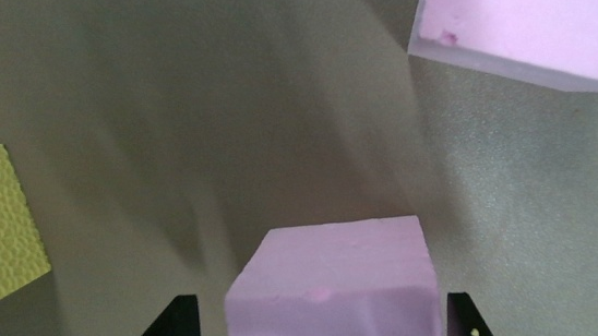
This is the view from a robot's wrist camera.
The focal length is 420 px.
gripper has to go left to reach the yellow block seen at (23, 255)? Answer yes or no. yes
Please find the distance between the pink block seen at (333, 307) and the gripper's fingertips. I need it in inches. 2in
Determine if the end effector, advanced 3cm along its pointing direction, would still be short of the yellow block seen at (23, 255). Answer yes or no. no
